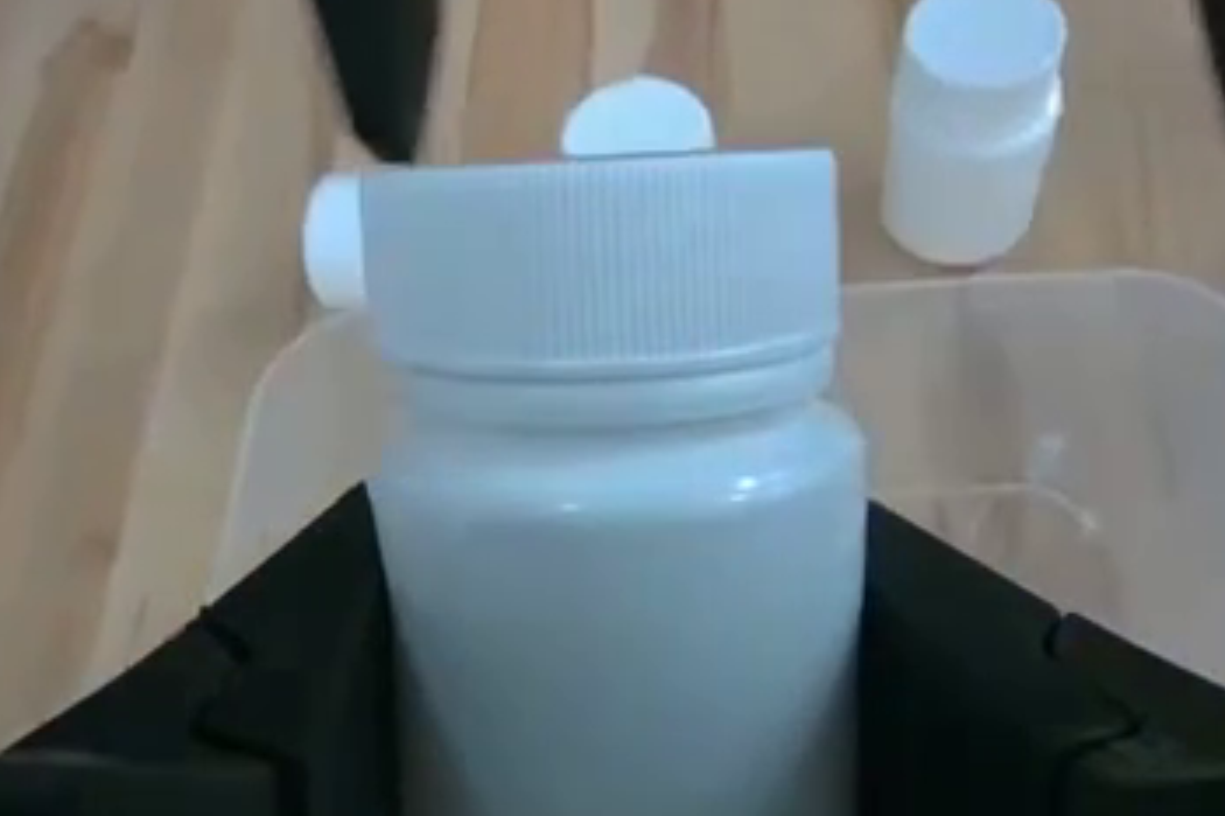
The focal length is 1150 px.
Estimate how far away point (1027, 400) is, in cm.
28.9
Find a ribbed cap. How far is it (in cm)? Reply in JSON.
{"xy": [628, 264], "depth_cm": 7.1}
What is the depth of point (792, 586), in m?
0.075
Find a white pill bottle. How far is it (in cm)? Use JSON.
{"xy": [617, 485], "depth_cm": 7.2}
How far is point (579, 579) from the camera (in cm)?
7.2
